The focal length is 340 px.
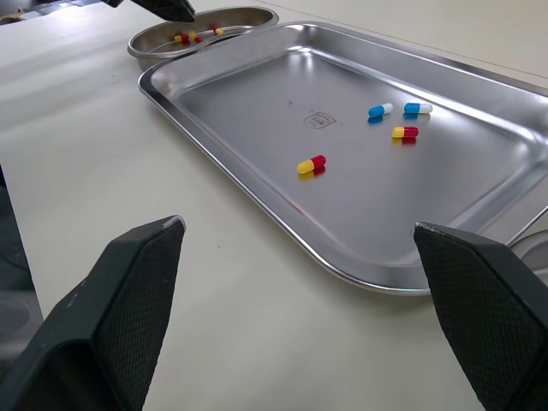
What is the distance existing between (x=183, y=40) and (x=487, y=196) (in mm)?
390

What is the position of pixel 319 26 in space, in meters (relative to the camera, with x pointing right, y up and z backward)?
(0.047, 0.191, -0.351)

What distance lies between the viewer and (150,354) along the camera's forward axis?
73mm

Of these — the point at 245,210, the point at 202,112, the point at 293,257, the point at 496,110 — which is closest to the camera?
the point at 293,257

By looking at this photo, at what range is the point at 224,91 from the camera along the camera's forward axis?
1.027ft

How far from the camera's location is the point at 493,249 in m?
0.074

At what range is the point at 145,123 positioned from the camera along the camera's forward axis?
0.290 m

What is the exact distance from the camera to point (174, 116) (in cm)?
24.5

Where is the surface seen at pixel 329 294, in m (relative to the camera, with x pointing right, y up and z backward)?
(0.025, -0.040, -0.154)

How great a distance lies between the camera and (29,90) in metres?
0.367

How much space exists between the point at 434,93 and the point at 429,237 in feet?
0.708

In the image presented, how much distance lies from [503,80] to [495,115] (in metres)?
0.023

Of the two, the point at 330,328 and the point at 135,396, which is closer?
the point at 135,396

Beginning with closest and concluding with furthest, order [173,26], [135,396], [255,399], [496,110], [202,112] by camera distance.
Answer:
[135,396] < [255,399] < [496,110] < [202,112] < [173,26]

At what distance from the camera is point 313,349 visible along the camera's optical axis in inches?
5.40

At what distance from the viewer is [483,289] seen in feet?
0.229

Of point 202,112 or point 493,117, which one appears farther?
point 202,112

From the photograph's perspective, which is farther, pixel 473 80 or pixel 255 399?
pixel 473 80

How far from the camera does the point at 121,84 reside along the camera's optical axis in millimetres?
355

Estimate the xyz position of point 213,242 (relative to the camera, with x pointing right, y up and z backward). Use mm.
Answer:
(-34, -19, -184)

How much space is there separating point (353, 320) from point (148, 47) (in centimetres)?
40.0

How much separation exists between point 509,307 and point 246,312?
4.34 inches

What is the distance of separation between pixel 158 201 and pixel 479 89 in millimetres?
239
